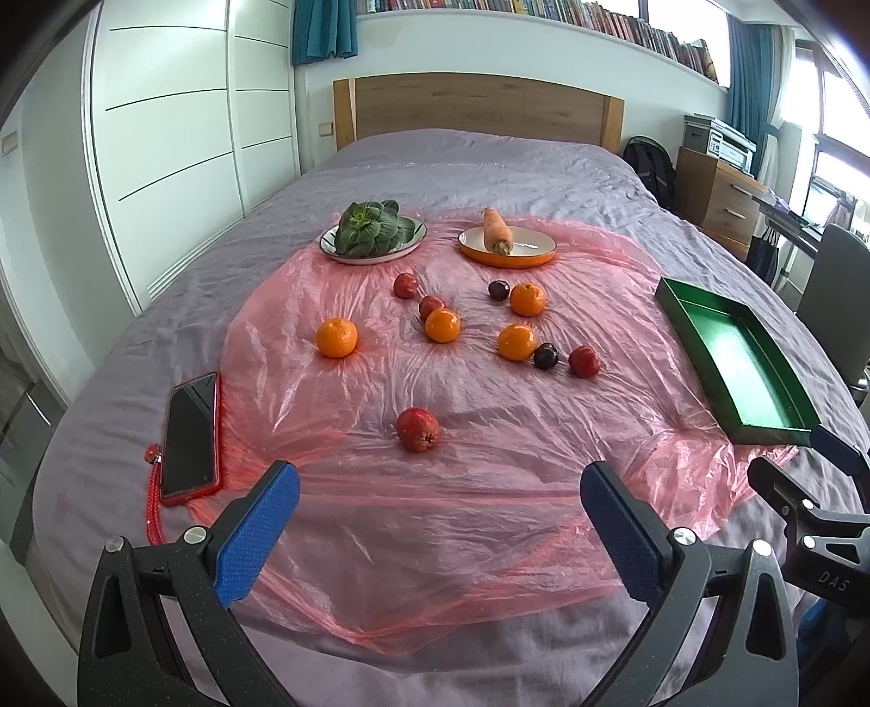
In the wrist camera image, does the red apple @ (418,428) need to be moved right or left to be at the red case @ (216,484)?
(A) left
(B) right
(A) left
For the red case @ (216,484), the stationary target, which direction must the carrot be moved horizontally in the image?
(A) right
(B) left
(B) left
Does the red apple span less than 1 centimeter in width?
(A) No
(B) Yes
(A) No
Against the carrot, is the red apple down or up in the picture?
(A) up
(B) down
(B) down
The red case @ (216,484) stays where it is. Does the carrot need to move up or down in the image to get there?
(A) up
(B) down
(B) down
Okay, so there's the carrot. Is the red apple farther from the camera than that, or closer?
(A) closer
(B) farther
(A) closer
